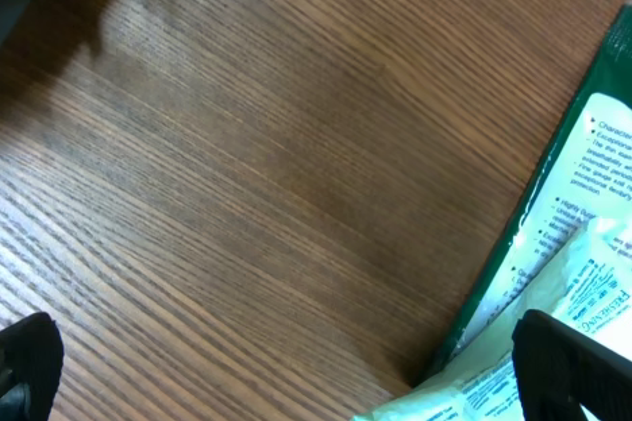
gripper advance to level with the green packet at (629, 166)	3.5in
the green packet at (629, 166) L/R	Right
